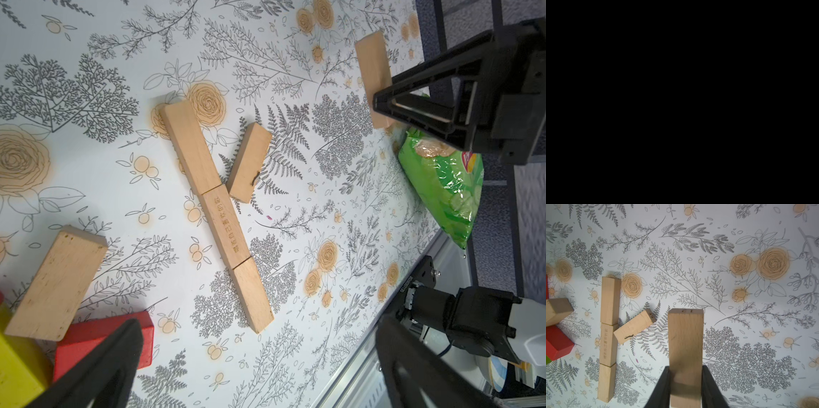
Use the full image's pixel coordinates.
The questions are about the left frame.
Measure the sideways offset of the plain block at <56, 283> from the jaws. Use a full sentence.
Answer: The left-right offset of the plain block at <56, 283> with respect to the end effector is 12.2 centimeters left.
What is the depth gap between the gripper fingertips and the plain block at <56, 283>, along the approach direction only? Use a full sentence.
Answer: The approach-axis offset between the TCP and the plain block at <56, 283> is 4.6 centimeters.
